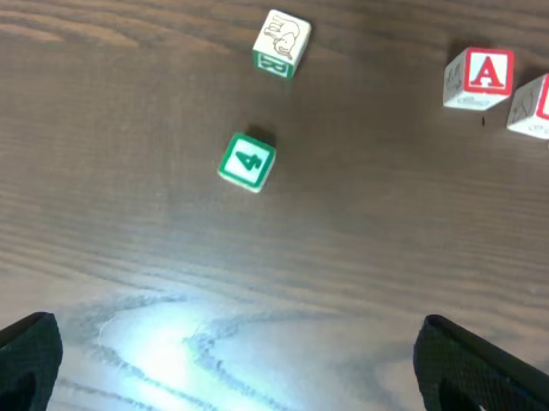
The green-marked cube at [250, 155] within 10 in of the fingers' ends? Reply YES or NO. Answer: YES.
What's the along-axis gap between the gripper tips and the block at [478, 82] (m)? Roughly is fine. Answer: About 0.18 m.
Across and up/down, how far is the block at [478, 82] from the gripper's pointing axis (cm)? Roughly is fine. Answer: Shift 15 cm right and 3 cm up.
